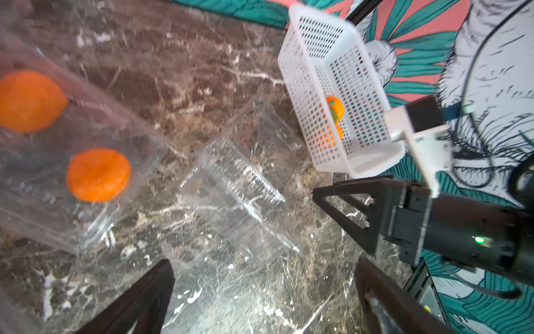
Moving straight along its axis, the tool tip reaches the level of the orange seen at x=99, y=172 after 107 millimeters.
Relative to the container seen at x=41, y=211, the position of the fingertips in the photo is lower.
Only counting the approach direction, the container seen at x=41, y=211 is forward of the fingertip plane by 95 millimeters.
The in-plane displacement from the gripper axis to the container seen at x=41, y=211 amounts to 237 millimeters to the left and 48 millimeters down.
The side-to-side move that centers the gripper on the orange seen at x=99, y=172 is 170 millimeters to the left.
